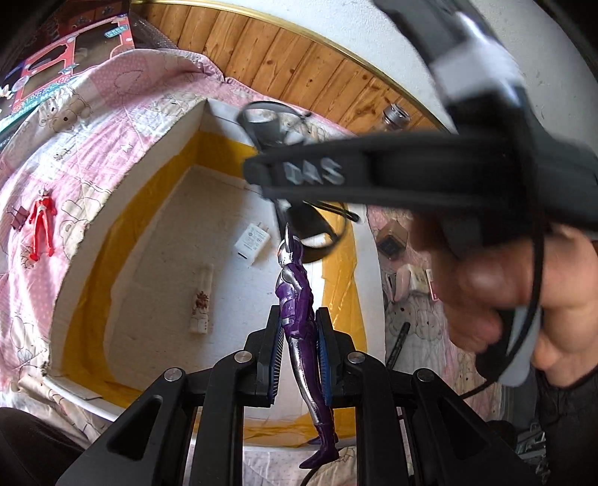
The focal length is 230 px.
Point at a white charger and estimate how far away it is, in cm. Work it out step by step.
Pixel: (251, 239)
Edges: (241, 257), (262, 229)
Size in the image = sqrt((262 - 241)^2 + (257 - 229)^2) = 35 px
Real size: about 4.4 cm
Distance from the camera = focal length * real size / size in the image = 230 * 4.4 / 35 = 28.9 cm
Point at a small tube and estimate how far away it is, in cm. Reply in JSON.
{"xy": [202, 299], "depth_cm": 22.6}
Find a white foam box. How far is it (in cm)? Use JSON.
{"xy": [123, 194], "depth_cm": 13.1}
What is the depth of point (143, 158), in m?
0.138
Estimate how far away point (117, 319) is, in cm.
17.0
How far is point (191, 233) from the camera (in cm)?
25.9
